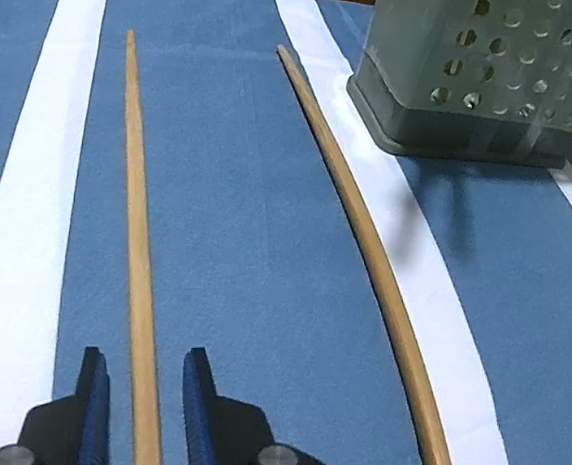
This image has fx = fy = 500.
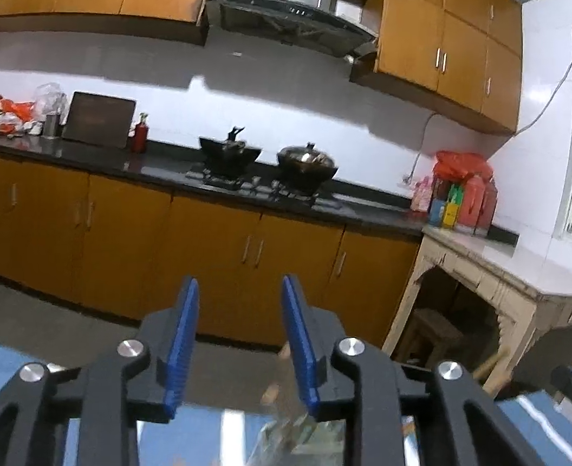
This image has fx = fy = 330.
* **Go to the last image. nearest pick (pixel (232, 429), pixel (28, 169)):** Pixel (232, 429).
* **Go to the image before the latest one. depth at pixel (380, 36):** 8.4 in.
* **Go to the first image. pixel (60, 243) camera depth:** 5.7 in.
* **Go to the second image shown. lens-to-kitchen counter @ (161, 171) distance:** 55.2 in.
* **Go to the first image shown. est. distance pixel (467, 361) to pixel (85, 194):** 5.6 in.
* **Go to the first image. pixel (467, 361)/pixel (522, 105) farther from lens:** Pixel (522, 105).
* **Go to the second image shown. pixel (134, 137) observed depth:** 66.3 in.
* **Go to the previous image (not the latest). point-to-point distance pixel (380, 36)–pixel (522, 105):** 3.0 in.
